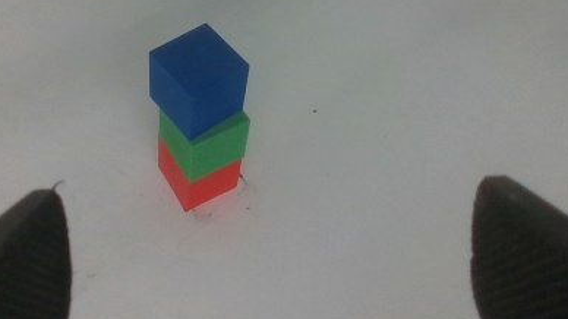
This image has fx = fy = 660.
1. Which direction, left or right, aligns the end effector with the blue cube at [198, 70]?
left
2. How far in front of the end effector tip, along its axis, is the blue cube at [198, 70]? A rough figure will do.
31 cm
